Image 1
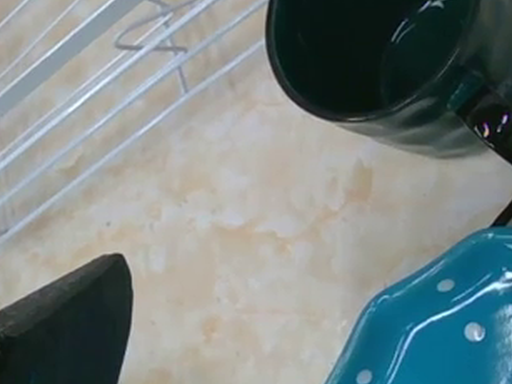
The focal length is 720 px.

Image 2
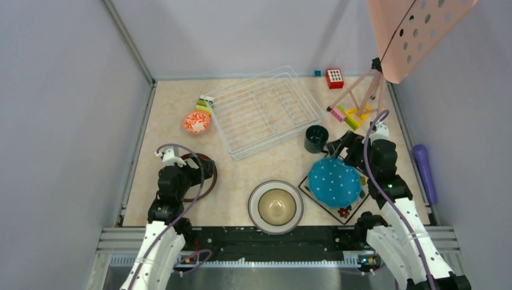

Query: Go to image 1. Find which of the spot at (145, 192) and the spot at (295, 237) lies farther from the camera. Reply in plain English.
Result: Between the spot at (295, 237) and the spot at (145, 192), the one that lies farther from the camera is the spot at (145, 192).
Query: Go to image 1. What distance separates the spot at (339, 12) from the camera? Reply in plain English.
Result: Relative to the camera, the spot at (339, 12) sits at a depth of 302 mm.
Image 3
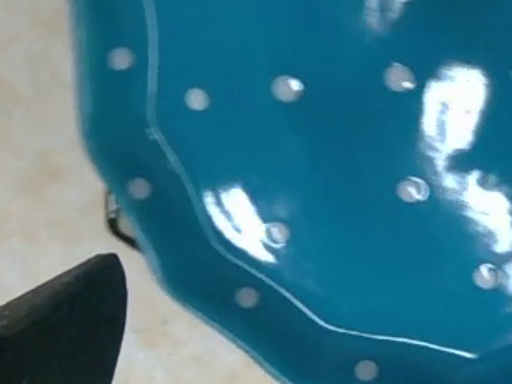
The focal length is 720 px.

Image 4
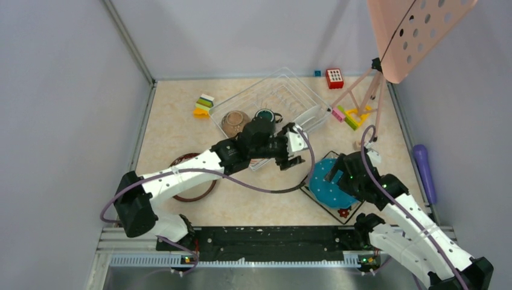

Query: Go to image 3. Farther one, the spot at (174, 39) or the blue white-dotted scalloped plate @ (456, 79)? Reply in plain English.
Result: When the spot at (174, 39) and the blue white-dotted scalloped plate @ (456, 79) are compared by camera distance, the farther is the spot at (174, 39).
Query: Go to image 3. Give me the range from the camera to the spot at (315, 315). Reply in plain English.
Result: In camera coordinates, the spot at (315, 315) has a depth of 226 mm.
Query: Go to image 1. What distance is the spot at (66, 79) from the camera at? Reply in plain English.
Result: The spot at (66, 79) has a depth from the camera of 498 mm.
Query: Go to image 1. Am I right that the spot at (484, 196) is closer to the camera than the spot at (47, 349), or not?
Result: No.
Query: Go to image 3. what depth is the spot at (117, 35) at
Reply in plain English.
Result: Relative to the camera, the spot at (117, 35) sits at a depth of 216 mm.
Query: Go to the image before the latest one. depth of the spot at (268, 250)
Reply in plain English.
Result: The z-distance from the camera to the spot at (268, 250) is 227 mm.
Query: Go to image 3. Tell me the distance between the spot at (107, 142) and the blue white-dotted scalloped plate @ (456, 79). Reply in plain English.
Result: In the real scene, the spot at (107, 142) and the blue white-dotted scalloped plate @ (456, 79) are separated by 106 mm, point to point.
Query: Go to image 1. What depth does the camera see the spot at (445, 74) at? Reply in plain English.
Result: The camera is separated from the spot at (445, 74) by 229 mm.
